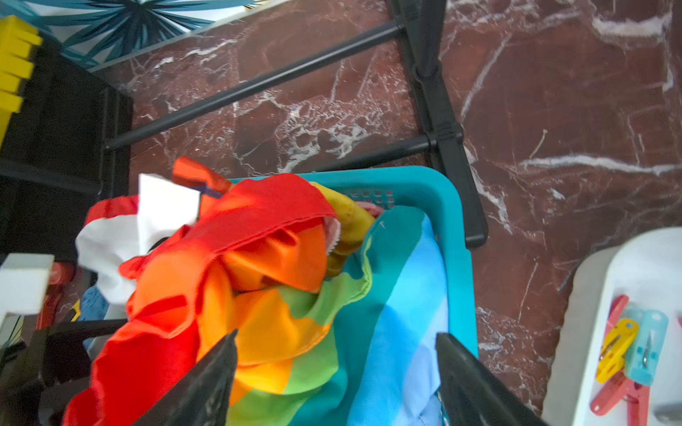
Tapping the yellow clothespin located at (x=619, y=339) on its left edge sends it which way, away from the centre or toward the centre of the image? away from the centre
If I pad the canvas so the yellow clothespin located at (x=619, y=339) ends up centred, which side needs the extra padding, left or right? right
